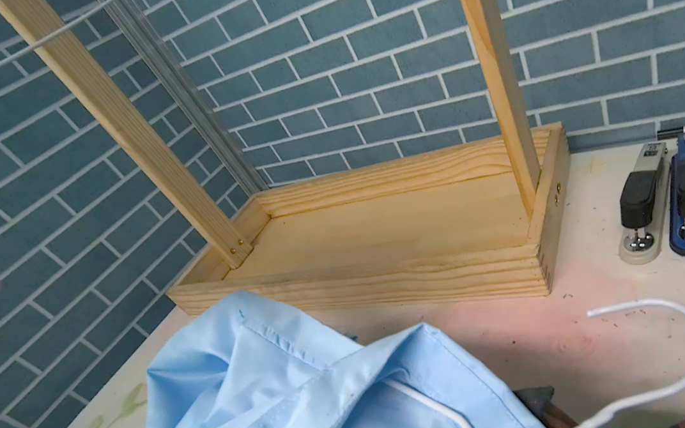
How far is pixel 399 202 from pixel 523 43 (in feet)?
0.869

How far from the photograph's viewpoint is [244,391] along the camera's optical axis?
28.0cm

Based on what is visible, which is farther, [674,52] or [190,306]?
[190,306]

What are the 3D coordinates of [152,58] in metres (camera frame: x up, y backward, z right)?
(0.236, -0.894, -0.304)

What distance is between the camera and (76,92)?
67.3 centimetres

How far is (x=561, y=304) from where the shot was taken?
0.368m

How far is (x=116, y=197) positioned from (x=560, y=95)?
0.715 metres

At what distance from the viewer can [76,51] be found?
67.2 cm

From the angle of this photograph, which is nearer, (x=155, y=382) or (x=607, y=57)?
(x=155, y=382)

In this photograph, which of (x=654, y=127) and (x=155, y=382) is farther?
(x=654, y=127)

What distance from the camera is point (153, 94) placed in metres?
0.903

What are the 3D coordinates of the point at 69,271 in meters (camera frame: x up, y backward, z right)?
(-0.093, -0.781, -0.398)

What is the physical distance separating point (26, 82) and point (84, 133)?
82 millimetres

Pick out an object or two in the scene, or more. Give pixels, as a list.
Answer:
- white wire hanger (627, 404)

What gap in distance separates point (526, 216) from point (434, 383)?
33.4 centimetres

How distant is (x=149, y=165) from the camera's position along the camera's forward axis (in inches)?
28.08

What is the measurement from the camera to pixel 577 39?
0.511 meters

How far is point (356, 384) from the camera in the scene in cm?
22.1
